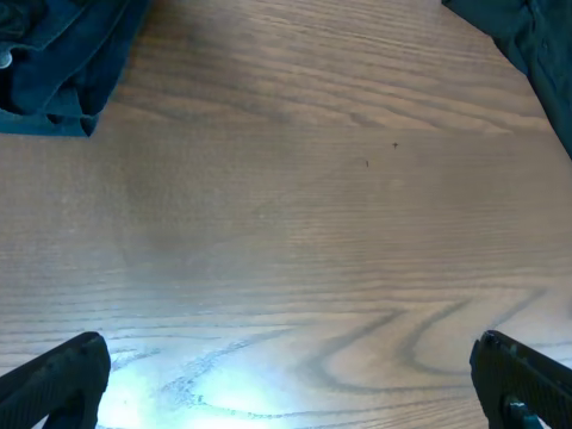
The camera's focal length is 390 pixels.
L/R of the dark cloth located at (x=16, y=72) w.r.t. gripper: left
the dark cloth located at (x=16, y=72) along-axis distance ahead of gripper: 6.4 inches
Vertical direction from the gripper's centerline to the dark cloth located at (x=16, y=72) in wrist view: up
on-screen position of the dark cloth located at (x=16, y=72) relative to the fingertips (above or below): above
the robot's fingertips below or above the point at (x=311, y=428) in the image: above
